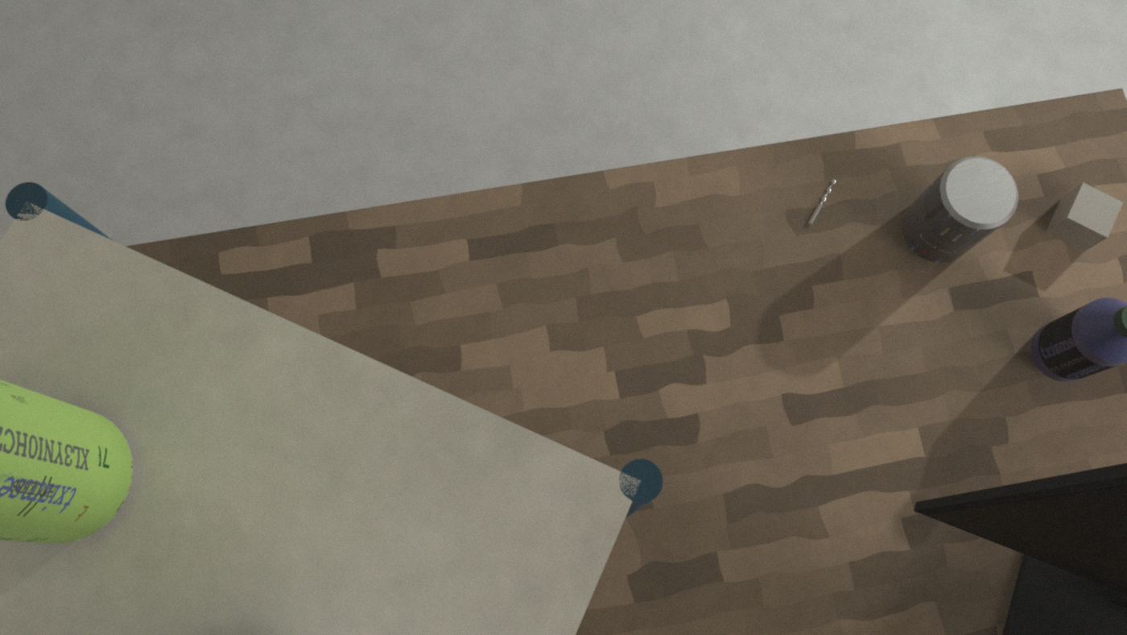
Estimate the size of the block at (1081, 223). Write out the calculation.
Physical size: about 5.9 cm
Edges: (1071, 244), (1098, 190)
Size in the image = sqrt((1098 - 1071)^2 + (244 - 190)^2) = 60 px
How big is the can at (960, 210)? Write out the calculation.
Physical size: about 12.1 cm
Edges: (917, 254), (1004, 167)
Size in the image = sqrt((1004 - 917)^2 + (254 - 167)^2) = 123 px
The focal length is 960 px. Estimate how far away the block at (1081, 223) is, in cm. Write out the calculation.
Distance = focal length * physical size / size in the image = 960 * 5.9 / 60 = 94.4 cm
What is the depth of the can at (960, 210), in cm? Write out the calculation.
Distance = focal length * physical size / size in the image = 960 * 12.1 / 123 = 94.4 cm
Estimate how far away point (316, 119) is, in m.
1.881
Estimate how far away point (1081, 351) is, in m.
0.894
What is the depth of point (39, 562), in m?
0.379
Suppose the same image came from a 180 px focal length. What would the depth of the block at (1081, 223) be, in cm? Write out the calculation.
Distance = focal length * physical size / size in the image = 180 * 5.9 / 60 = 17.7 cm
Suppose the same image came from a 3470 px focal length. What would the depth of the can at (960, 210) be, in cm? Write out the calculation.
Distance = focal length * physical size / size in the image = 3470 * 12.1 / 123 = 341.4 cm
